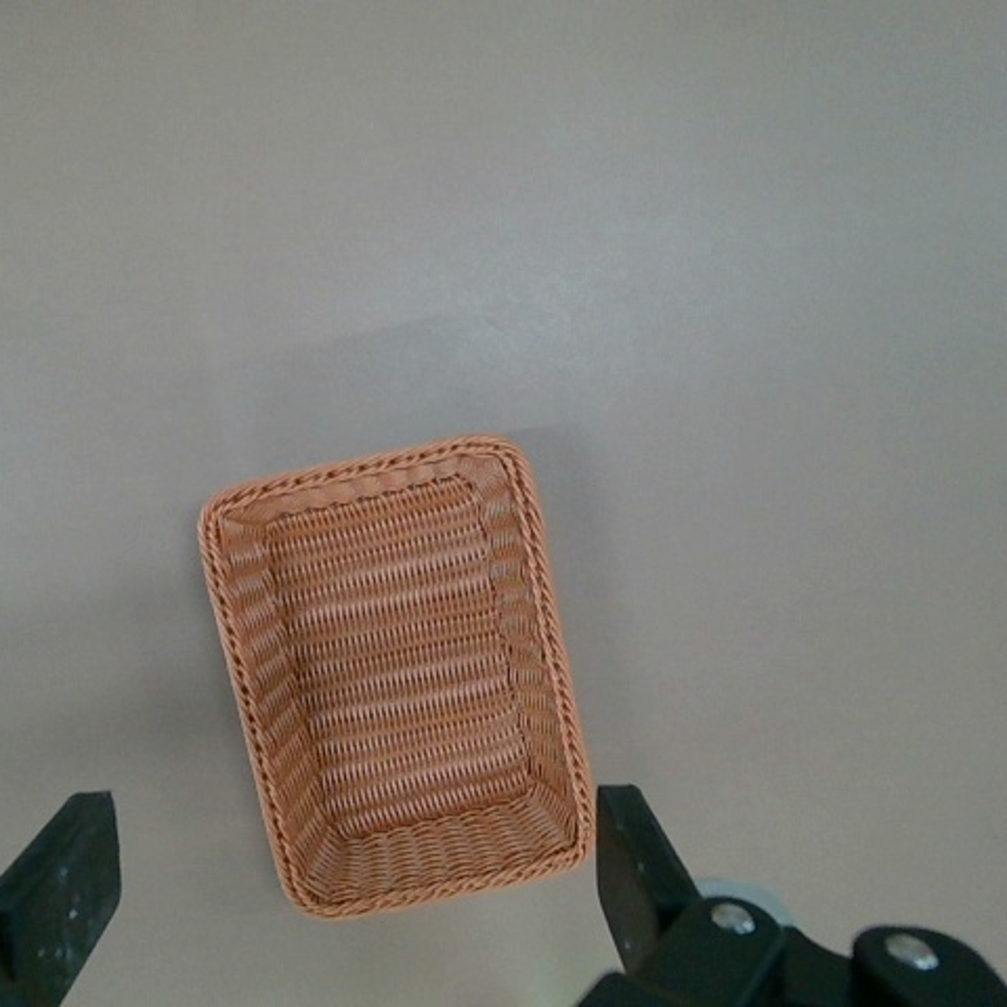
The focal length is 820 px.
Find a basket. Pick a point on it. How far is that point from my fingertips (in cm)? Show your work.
Where the fingertips would meet: at (358, 802), depth: about 16.4 cm
Basket: at (380, 582), depth: about 65.0 cm
Forward = object depth - fingertip depth = 65.0 - 16.4 = 48.6 cm
Right of the fingertips: about -1.4 cm
Down from the fingertips: about 0.0 cm
Total distance = sqrt(forward^2 + right^2 + down^2) = sqrt(48.6^2 + (-1.4)^2 + 0.0^2) = 48.6 cm
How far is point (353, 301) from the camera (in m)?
0.628
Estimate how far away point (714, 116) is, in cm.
61.2
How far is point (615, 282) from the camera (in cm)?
62.6
